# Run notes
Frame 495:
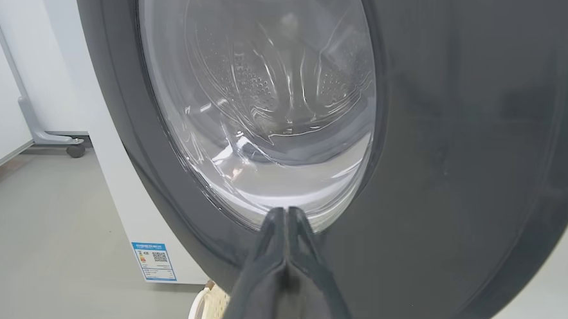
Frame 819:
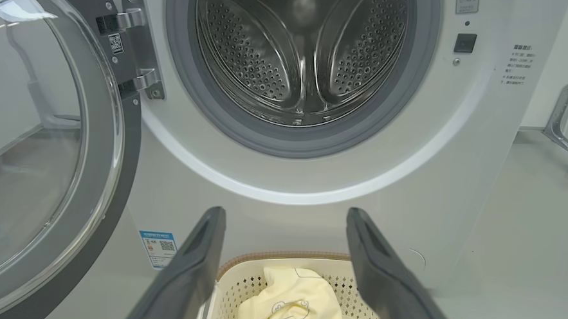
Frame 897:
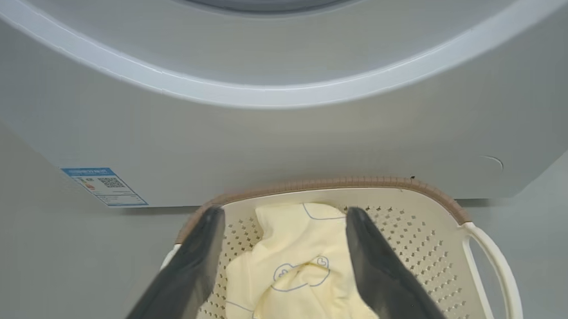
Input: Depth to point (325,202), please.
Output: 13.7 in.
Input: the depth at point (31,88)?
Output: 10.4 in.
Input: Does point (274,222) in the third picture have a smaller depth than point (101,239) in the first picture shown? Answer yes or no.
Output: Yes.
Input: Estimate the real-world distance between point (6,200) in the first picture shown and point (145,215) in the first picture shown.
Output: 28.8 in.
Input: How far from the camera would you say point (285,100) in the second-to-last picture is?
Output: 18.4 in.
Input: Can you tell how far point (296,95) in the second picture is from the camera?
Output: 18.3 in.
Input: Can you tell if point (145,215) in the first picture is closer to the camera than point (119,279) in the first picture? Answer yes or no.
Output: Yes.
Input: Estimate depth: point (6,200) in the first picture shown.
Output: 37.0 in.
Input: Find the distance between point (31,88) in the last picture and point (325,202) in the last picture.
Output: 11.5 in.
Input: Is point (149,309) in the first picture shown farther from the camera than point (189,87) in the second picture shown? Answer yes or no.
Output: Yes.
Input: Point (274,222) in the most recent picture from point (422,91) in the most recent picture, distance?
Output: 7.5 in.
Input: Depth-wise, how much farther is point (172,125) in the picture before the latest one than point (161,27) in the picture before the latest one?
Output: 2.9 in.
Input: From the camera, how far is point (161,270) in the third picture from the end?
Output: 23.9 in.
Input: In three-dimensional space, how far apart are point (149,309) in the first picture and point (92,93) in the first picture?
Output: 16.6 in.
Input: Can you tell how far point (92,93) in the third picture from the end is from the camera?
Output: 16.8 in.
